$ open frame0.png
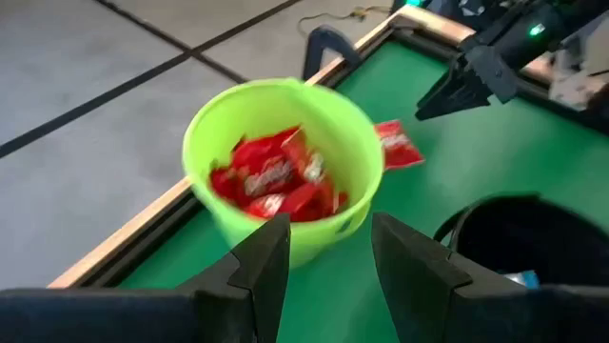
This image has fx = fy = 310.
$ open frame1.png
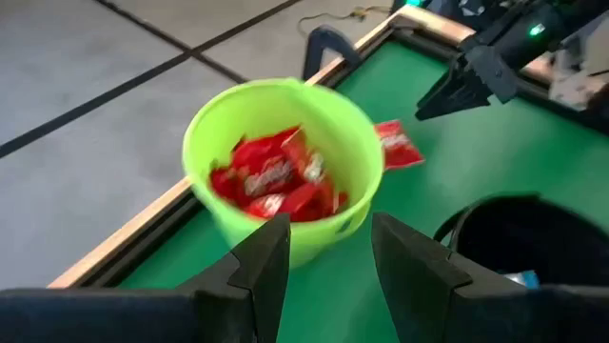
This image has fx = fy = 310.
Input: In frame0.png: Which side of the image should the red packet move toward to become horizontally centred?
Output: Left
